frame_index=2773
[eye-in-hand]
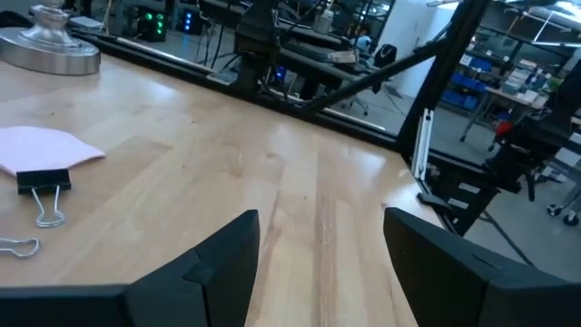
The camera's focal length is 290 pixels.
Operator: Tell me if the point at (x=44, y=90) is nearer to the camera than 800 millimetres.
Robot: Yes.
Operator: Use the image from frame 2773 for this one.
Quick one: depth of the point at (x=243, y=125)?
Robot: Looking through the camera, the point at (x=243, y=125) is about 490 millimetres away.
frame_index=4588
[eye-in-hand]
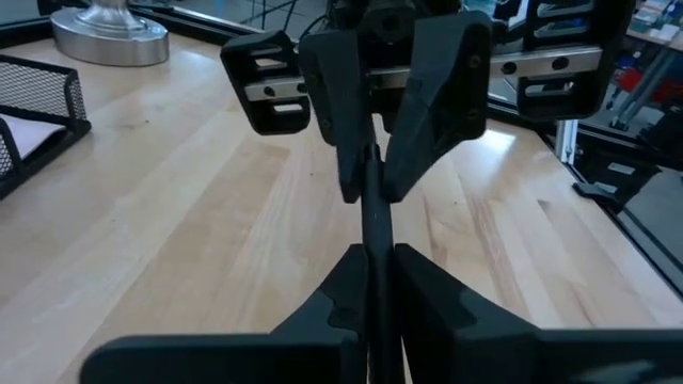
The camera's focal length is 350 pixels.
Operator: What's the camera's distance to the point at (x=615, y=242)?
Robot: The distance from the camera to the point at (x=615, y=242) is 352 millimetres.
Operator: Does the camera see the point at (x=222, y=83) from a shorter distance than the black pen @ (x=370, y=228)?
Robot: No.
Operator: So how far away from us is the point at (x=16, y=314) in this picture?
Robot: Seen from the camera, the point at (x=16, y=314) lies at a depth of 168 millimetres.
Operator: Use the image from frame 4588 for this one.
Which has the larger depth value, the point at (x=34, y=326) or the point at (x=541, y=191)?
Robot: Between the point at (x=34, y=326) and the point at (x=541, y=191), the more distant from the lens is the point at (x=541, y=191).
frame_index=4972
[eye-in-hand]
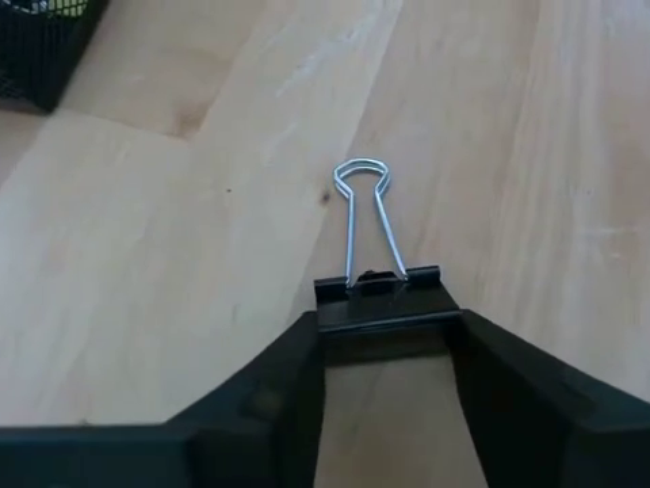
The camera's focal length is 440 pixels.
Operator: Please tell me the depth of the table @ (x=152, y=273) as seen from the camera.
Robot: In this image, the depth of the table @ (x=152, y=273) is roughly 117 millimetres.
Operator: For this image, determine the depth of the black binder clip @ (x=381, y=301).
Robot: The black binder clip @ (x=381, y=301) sits 106 millimetres from the camera.
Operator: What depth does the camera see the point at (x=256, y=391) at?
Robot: From the viewpoint of this photo, the point at (x=256, y=391) is 66 millimetres away.
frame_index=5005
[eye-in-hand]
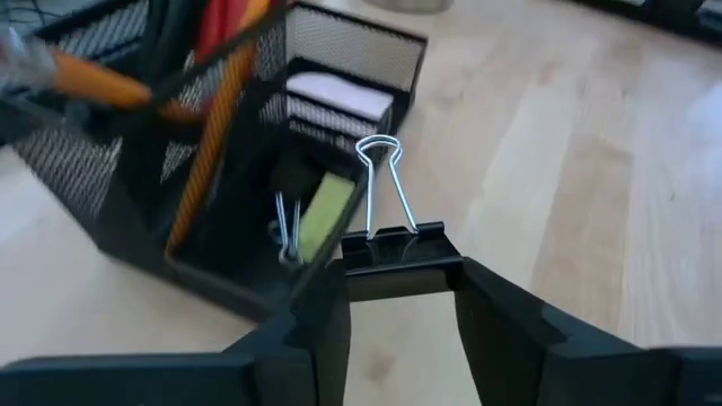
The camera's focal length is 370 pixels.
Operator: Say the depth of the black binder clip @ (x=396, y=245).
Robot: From where the picture was taken, the black binder clip @ (x=396, y=245) is about 111 millimetres away.
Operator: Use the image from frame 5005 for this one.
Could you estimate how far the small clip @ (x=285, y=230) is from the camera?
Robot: The z-distance from the camera to the small clip @ (x=285, y=230) is 182 millimetres.
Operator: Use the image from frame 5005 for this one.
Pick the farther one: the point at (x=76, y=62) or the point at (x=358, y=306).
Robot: Out of the point at (x=76, y=62) and the point at (x=358, y=306), the one further from the camera is the point at (x=358, y=306).
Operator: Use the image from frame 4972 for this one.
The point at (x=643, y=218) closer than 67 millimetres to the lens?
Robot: No.
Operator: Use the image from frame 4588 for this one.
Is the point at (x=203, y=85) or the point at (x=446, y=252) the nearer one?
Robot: From the camera's viewpoint, the closer of the point at (x=203, y=85) and the point at (x=446, y=252) is the point at (x=446, y=252).
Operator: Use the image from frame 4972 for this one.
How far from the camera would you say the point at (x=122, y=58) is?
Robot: The point at (x=122, y=58) has a depth from the camera of 143 millimetres.
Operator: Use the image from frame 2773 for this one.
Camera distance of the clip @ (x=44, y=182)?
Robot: The clip @ (x=44, y=182) appears at a camera distance of 232 millimetres.
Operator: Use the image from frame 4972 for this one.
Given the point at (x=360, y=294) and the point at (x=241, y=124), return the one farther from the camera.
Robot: Measured from the camera, the farther of the point at (x=360, y=294) and the point at (x=241, y=124) is the point at (x=241, y=124).
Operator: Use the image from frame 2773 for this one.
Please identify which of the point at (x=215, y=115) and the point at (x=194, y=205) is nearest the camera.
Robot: Of the point at (x=194, y=205) and the point at (x=215, y=115), the one nearer the lens is the point at (x=194, y=205).
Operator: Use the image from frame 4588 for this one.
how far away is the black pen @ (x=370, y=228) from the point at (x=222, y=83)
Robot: A string stretched from the point at (x=222, y=83) to the black pen @ (x=370, y=228) would measure 411 millimetres.
